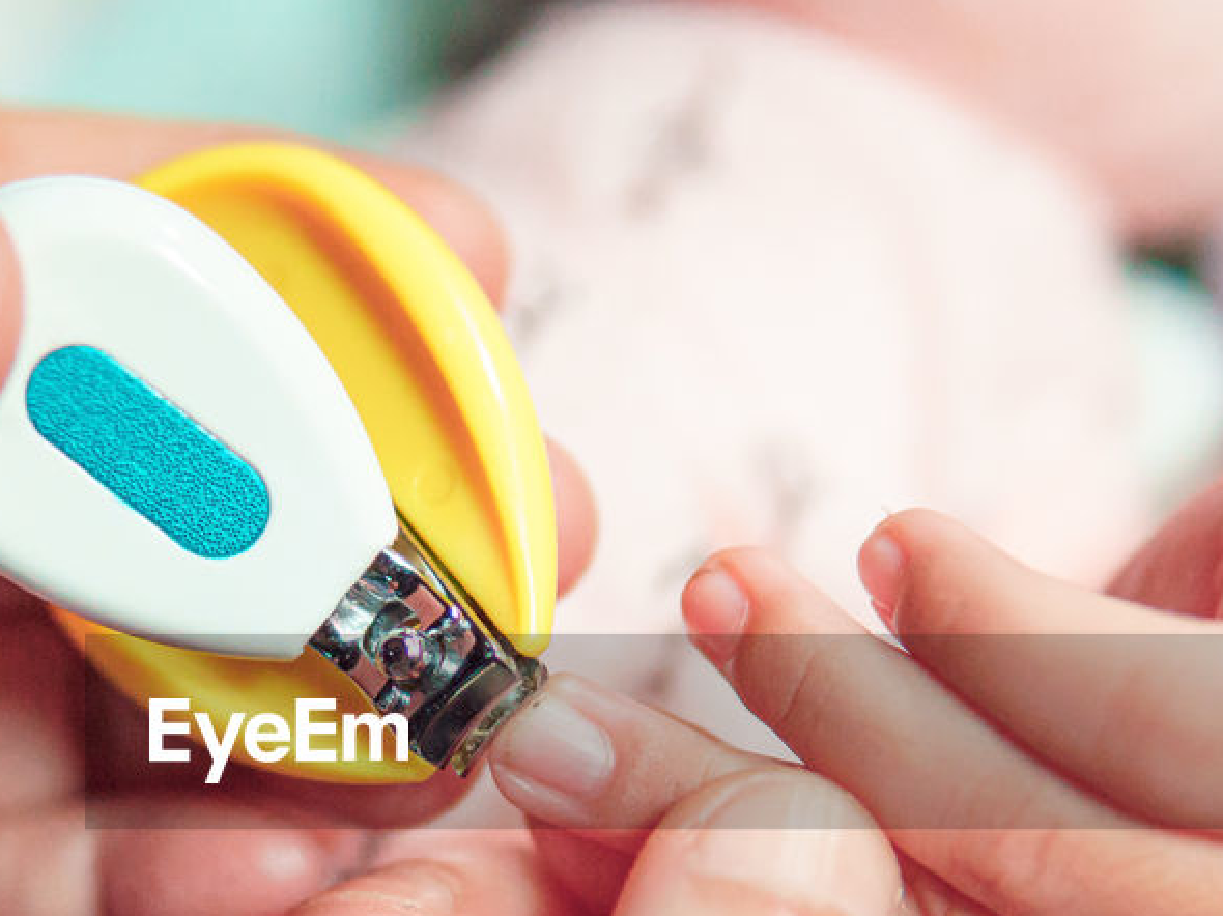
Say the depth of the yellow nail clipper at (266, 450). I need it in centimeters. Just the number. 17.1
What's the distance from my viewpoint to the metal clipper blade in centimeters? Just the number. 17.6
Depth reading at the spot at (542, 879) in centimeters? Just the number. 18.1
Say the depth of the spot at (372, 552). I need it in centimeters. Just the number. 17.3
